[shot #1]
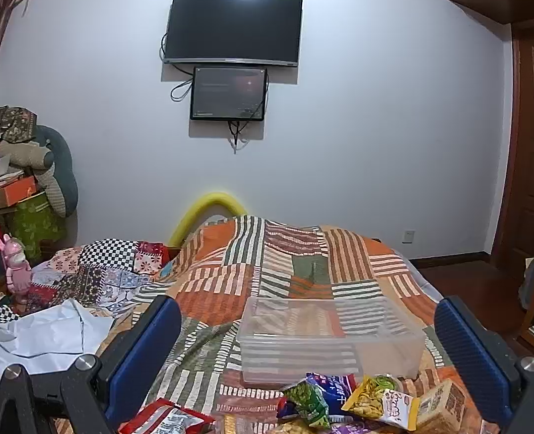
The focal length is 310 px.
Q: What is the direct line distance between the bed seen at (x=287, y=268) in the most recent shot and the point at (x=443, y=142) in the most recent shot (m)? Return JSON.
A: {"value_m": 1.64}
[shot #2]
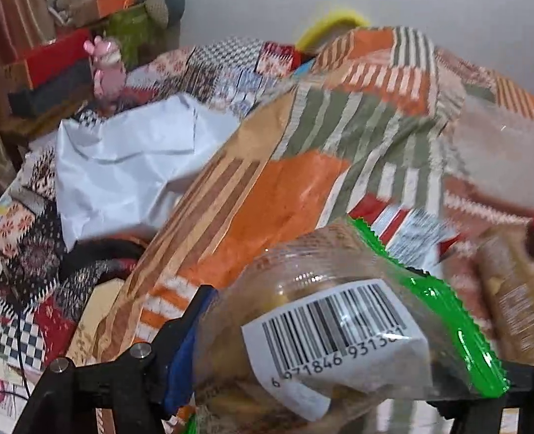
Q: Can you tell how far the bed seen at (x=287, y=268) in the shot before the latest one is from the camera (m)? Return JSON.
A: {"value_m": 0.80}
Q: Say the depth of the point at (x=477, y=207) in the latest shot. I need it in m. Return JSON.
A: {"value_m": 0.25}
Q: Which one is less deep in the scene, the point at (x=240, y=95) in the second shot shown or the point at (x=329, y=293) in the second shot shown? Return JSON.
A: {"value": "point at (x=329, y=293) in the second shot shown"}
